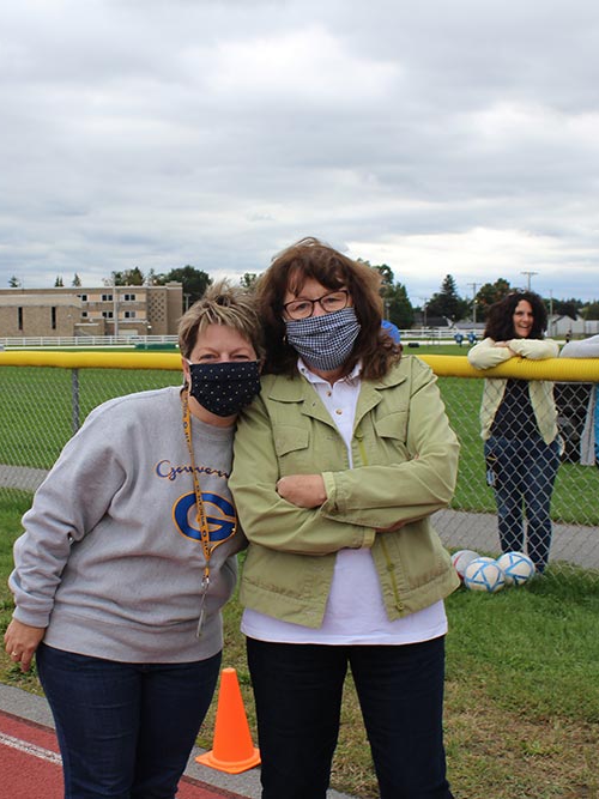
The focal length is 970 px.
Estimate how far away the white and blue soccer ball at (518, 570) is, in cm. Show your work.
Opposite edges: (508, 552), (525, 583)
True size ≈ 21.7 cm
Size in pixels = √((525 - 508)² + (583 - 552)²) = 35 px
Depth = focal length · true size / size in pixels = 970 · 21.7 / 35 = 601.4 cm
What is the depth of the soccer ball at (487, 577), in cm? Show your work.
Opposite edges: (462, 577), (506, 577)
True size ≈ 25.9 cm
Size in pixels = 506 - 462 = 44 px
Depth = focal length · true size / size in pixels = 970 · 25.9 / 44 = 571.0 cm
